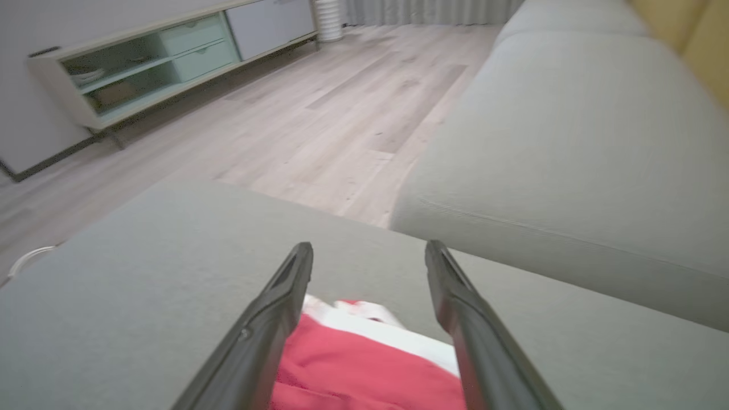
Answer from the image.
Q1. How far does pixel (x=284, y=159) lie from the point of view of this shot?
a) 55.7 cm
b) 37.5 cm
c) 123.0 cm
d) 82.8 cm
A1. c

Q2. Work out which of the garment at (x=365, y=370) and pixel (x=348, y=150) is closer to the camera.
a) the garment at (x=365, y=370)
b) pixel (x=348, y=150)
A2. a

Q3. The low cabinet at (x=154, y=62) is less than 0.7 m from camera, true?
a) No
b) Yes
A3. a

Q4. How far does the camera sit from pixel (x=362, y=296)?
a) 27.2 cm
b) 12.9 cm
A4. a

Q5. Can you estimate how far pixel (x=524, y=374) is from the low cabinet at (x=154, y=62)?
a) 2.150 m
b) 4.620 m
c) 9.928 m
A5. a

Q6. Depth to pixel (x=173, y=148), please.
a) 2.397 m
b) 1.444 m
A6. b

